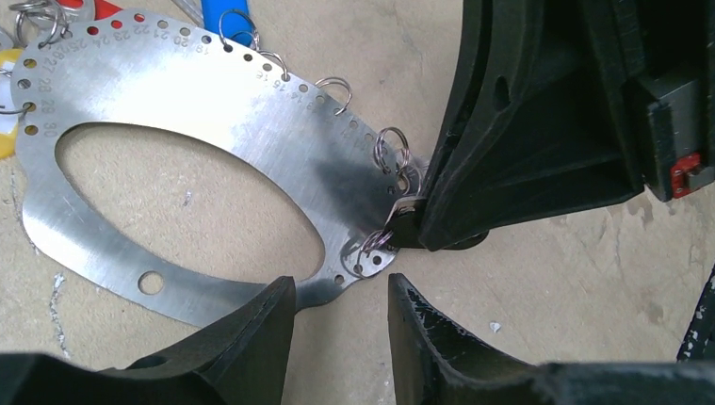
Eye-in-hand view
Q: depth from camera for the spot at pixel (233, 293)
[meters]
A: 0.162 m
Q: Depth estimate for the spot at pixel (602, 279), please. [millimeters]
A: 221 mm
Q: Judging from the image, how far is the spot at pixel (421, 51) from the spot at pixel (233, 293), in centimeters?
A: 16.9 cm
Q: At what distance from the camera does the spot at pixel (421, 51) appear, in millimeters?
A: 237 mm
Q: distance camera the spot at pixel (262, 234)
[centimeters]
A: 17.4 cm
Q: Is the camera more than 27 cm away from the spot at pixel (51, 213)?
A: no
